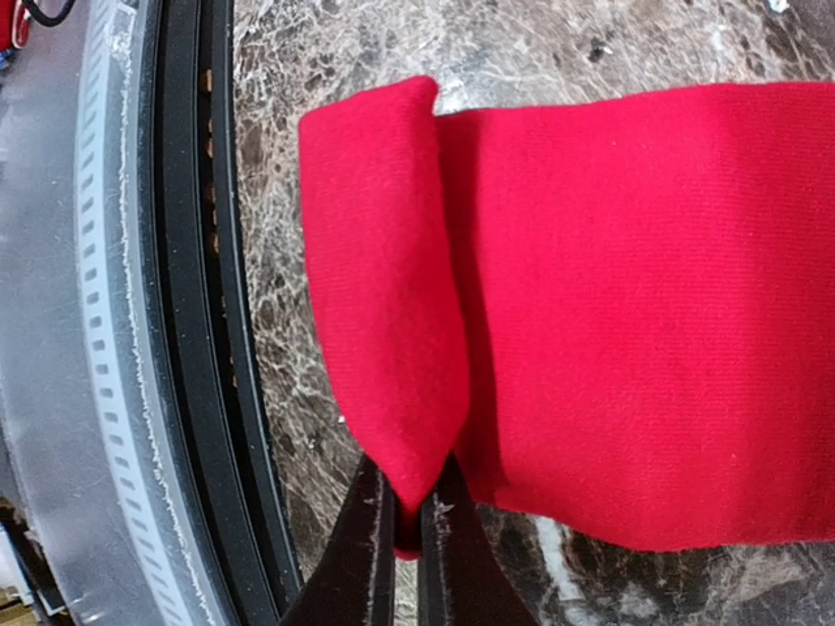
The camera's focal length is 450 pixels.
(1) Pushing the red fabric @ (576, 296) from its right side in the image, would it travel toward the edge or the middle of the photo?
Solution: the middle
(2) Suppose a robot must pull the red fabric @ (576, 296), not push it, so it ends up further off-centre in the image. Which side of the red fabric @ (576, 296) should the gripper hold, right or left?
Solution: right
